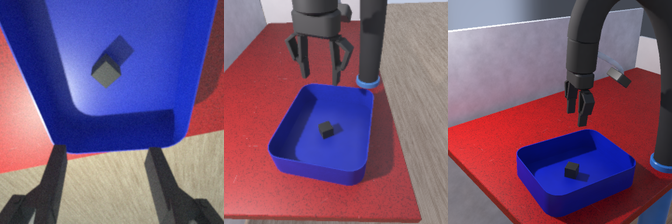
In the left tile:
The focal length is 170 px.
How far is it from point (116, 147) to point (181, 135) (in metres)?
0.111

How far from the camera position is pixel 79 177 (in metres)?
1.727

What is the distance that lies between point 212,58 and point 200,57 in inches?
3.39

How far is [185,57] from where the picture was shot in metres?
0.261

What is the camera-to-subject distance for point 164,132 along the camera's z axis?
0.333 m

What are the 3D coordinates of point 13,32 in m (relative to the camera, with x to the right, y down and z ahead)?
(-0.121, -0.097, 0.202)

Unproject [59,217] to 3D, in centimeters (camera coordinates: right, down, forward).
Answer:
(-72.5, 145.2, 231.2)

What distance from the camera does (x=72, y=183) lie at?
5.877 ft

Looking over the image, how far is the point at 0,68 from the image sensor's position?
0.280m

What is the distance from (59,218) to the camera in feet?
7.622

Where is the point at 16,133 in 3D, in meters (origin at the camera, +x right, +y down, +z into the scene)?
(-0.215, 0.048, 0.372)

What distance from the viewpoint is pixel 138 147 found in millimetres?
314

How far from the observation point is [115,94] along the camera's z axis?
316 mm

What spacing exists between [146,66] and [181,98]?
7.7 cm

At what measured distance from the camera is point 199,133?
0.385 meters
